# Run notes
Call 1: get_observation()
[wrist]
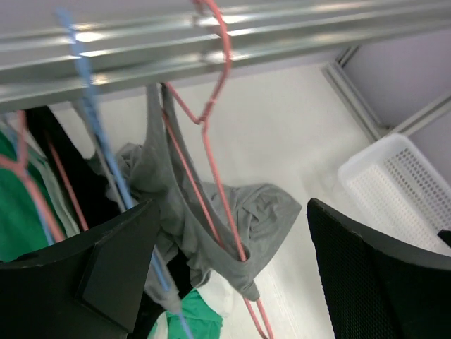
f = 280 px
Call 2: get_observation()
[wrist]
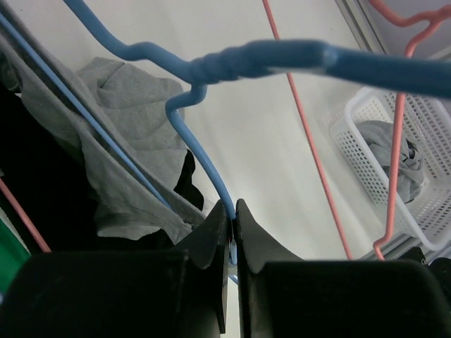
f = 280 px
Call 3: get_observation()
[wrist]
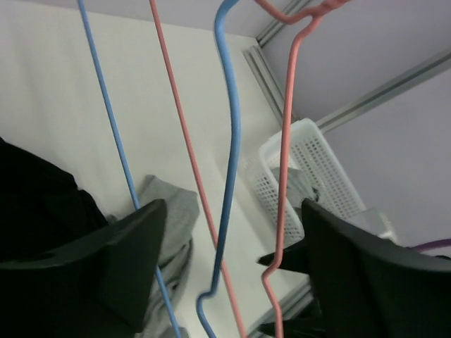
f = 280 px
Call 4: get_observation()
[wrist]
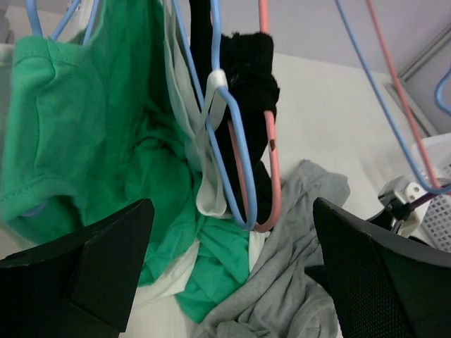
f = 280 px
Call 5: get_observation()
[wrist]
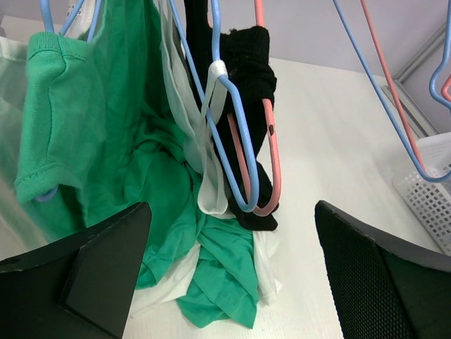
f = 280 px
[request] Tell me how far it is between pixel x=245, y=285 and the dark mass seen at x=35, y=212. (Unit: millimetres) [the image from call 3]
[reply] 398
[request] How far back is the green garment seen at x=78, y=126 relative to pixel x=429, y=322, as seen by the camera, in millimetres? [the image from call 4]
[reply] 100
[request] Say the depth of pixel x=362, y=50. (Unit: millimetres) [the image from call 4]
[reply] 823
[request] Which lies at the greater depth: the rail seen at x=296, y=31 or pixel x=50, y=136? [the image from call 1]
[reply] pixel x=50, y=136
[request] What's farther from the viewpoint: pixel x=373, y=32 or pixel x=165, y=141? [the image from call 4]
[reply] pixel x=373, y=32
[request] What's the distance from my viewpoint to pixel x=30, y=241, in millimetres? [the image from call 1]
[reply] 348
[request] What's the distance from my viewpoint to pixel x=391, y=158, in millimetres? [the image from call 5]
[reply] 705
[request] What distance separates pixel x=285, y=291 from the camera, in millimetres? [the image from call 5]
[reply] 431
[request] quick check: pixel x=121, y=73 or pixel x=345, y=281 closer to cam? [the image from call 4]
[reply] pixel x=345, y=281
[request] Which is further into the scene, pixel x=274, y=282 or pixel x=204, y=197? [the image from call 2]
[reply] pixel x=204, y=197
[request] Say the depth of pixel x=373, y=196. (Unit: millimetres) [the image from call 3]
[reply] 762
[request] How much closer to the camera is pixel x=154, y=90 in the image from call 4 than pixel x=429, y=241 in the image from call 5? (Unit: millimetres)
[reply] 180
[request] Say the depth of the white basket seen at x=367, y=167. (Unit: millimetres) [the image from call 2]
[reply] 569
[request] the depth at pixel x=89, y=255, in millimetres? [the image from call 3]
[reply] 74
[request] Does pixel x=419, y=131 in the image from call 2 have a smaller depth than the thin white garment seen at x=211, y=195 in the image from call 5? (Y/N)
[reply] N
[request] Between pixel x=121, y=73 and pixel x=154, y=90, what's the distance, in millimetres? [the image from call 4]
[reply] 100
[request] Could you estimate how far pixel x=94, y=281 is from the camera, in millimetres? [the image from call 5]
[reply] 91
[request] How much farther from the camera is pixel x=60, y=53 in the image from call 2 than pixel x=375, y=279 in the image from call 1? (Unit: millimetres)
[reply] 391
